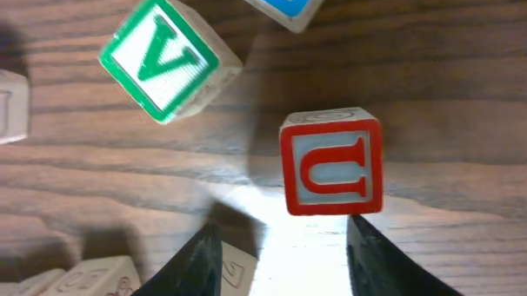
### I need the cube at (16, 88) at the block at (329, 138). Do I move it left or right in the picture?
right

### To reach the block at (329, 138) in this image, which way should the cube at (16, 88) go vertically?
down

